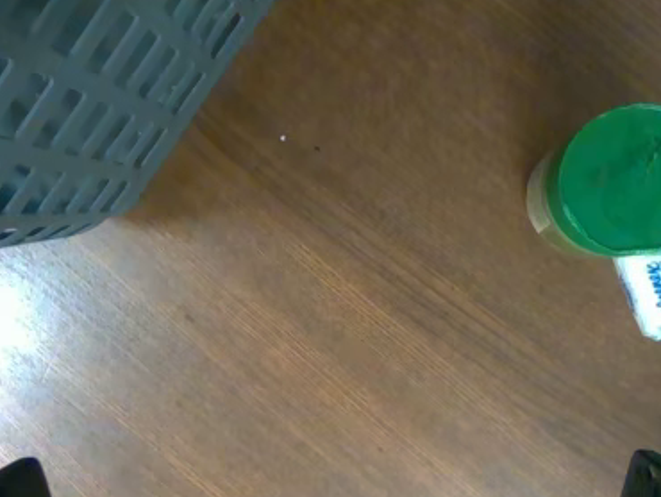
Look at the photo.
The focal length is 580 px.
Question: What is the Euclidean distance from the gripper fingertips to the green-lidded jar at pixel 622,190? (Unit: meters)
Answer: About 0.213m

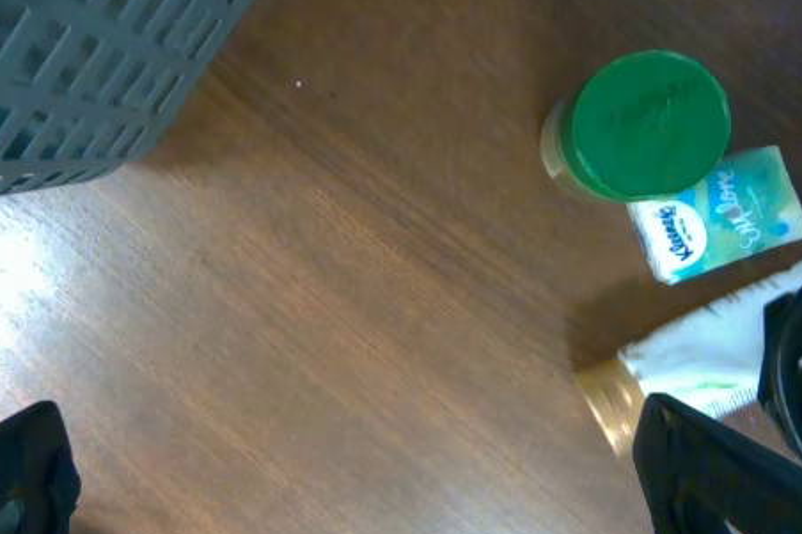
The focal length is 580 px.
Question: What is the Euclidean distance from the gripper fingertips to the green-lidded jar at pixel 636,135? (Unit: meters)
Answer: About 0.213m

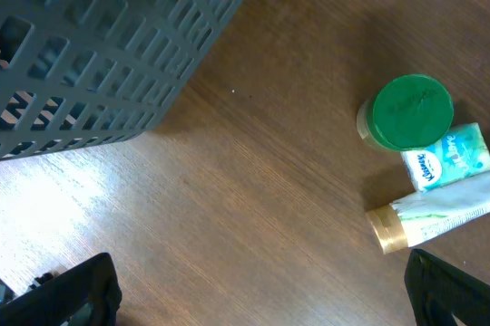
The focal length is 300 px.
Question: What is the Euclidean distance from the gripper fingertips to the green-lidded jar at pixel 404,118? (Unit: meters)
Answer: About 0.211m

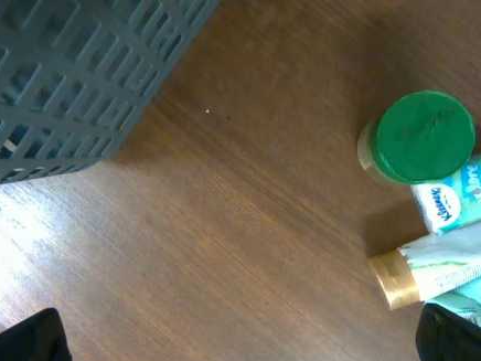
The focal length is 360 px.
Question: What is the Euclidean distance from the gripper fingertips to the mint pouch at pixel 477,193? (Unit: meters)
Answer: About 0.283m

